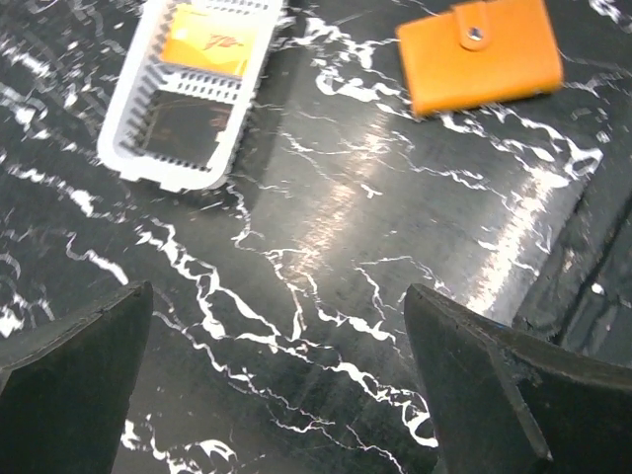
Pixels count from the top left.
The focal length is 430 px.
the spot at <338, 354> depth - 314 mm
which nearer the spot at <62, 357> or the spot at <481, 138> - The spot at <62, 357>
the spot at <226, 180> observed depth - 343 mm
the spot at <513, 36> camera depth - 325 mm
